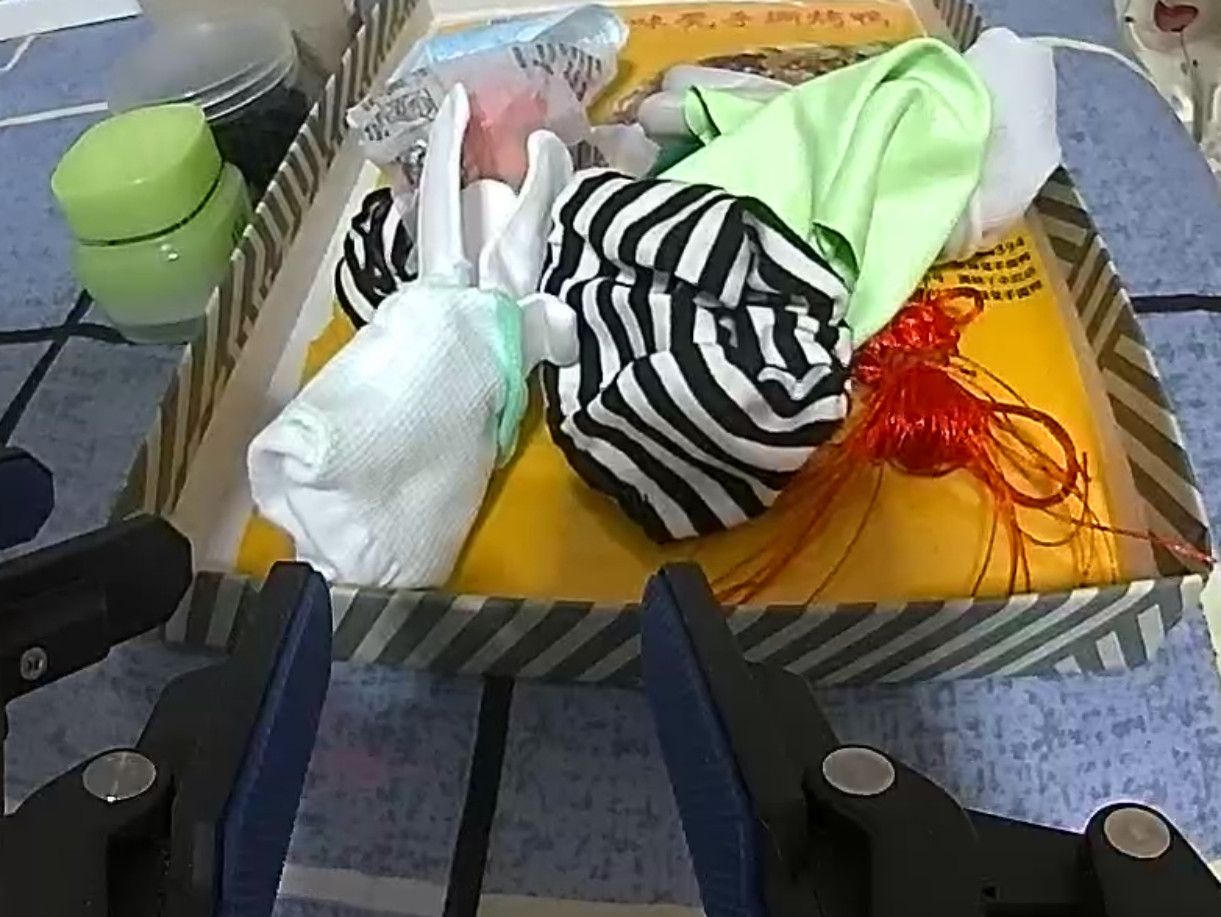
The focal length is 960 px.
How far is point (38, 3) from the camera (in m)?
0.527
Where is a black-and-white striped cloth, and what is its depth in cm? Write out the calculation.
Position in the image: (703, 389)
Edge pixels: (693, 537), (698, 187)
Apparent span = sqrt((698 - 693)^2 + (537 - 187)^2) = 350 px
Real span ≈ 7.6 cm
Depth = focal length * real span / apparent span = 960 * 7.6 / 350 = 20.8 cm
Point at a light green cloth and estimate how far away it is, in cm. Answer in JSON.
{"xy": [868, 156], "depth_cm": 19.5}
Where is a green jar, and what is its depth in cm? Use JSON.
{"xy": [156, 213], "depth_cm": 26.0}
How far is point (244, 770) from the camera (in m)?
0.080
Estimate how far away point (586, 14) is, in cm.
31.6
